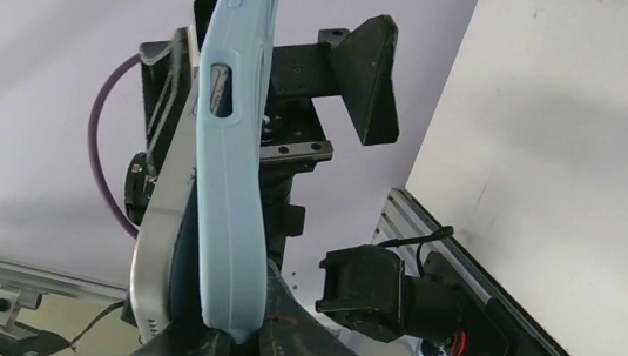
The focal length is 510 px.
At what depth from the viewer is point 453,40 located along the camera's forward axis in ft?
2.501

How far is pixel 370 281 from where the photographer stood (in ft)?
1.673

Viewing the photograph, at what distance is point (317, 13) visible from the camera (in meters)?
0.730

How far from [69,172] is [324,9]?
455 mm

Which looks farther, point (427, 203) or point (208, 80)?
point (427, 203)

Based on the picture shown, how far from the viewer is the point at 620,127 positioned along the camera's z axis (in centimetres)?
41.4

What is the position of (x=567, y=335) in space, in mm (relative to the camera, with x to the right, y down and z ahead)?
(189, 119, 397)

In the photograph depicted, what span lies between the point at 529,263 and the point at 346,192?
0.396 metres

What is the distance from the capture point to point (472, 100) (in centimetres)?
65.6

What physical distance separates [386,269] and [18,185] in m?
0.593

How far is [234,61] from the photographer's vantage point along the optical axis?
4.43 inches

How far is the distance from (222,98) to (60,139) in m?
0.733

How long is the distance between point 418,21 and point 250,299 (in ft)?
2.367

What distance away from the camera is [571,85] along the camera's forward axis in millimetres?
485

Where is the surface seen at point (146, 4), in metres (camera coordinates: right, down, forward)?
(-0.237, -0.244, 0.701)

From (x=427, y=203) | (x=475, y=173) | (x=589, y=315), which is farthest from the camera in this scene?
(x=427, y=203)

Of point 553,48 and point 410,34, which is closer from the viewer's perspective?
point 553,48

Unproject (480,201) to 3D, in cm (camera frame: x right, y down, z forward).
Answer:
(17.8, 2.6, 57.2)

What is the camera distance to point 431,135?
747mm

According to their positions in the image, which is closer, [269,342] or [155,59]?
[269,342]

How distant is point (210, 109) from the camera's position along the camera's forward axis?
0.344 feet

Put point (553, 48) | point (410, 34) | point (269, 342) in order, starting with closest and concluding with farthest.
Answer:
point (269, 342) → point (553, 48) → point (410, 34)

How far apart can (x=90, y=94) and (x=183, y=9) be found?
0.609ft
